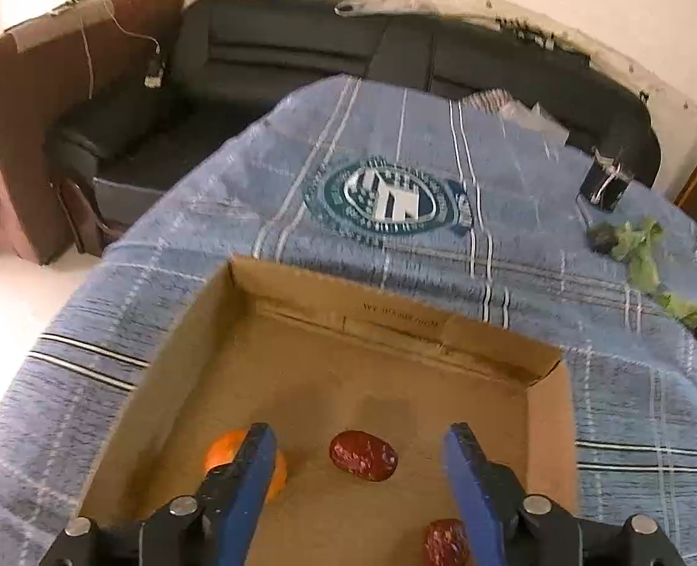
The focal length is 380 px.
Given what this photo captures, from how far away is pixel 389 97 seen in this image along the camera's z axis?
19.62 inches

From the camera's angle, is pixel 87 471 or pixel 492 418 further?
pixel 492 418

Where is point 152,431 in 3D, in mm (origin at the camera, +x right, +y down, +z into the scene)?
(-93, 66, 151)

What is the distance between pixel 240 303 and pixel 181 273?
51 millimetres

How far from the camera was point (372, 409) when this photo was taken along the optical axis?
0.19m

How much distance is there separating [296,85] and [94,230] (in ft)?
2.82

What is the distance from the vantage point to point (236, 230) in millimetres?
266

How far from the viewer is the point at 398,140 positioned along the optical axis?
41.7 cm

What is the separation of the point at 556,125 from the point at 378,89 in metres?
0.60

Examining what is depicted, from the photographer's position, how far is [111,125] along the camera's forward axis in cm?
97.2

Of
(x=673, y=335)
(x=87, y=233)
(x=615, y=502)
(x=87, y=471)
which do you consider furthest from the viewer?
(x=87, y=233)

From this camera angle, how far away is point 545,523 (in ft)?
0.20

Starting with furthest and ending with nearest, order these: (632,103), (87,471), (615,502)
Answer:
(632,103)
(615,502)
(87,471)

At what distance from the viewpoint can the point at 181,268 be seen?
0.766 ft

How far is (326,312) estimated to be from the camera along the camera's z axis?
0.704 feet

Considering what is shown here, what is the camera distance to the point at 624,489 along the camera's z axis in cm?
16.9

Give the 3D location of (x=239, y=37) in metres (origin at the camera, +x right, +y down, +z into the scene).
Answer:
(-0.390, -0.889, 1.114)

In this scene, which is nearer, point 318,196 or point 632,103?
point 318,196

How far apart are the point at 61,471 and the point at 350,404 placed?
0.16 m

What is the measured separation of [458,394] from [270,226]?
177 mm

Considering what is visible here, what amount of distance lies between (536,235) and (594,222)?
0.12m

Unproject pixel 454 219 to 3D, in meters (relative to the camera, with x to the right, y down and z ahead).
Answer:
(0.092, -0.057, 0.321)
